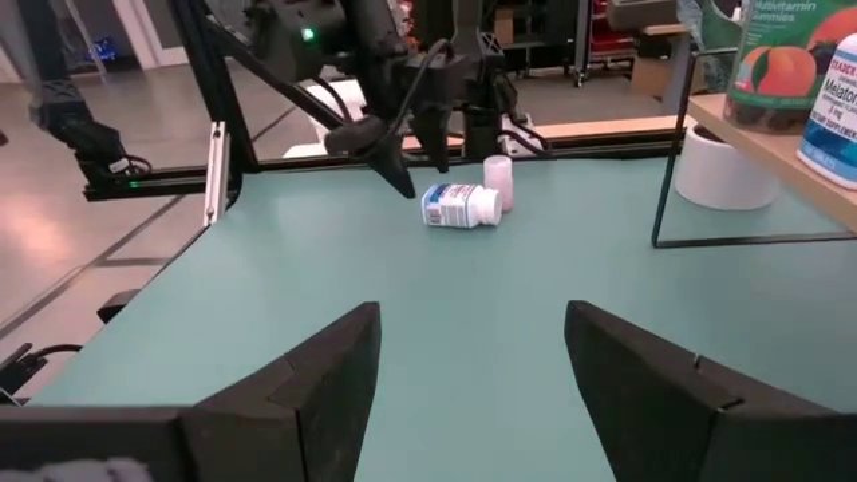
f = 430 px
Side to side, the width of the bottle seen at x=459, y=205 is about 47mm.
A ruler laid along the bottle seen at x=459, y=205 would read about 87mm.
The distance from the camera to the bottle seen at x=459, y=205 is 473mm.
